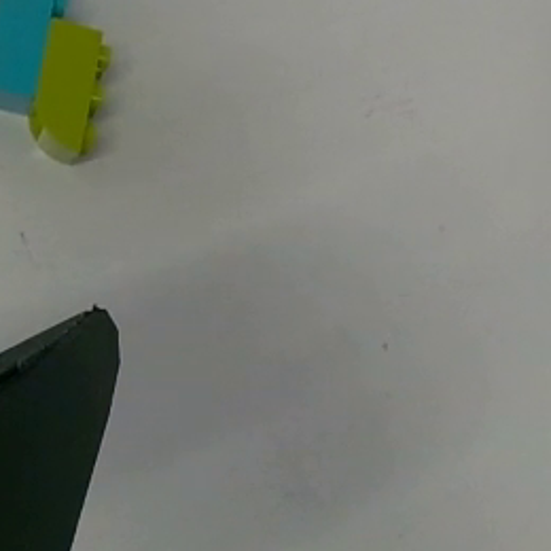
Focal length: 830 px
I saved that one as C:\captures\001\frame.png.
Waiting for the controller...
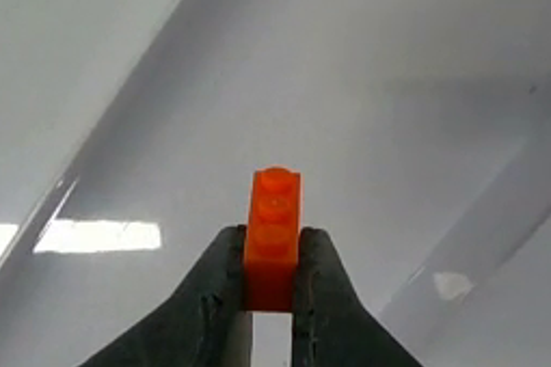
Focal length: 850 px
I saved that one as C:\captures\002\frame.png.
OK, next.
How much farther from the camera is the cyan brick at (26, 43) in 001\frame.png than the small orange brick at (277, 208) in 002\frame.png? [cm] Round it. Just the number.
17
